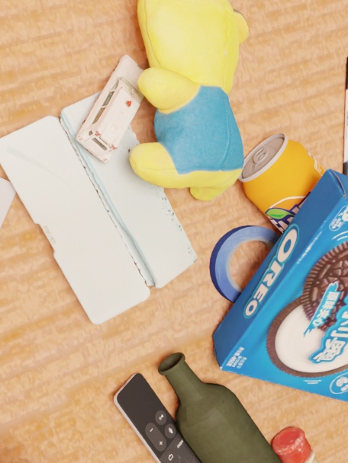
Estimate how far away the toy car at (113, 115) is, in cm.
65.7
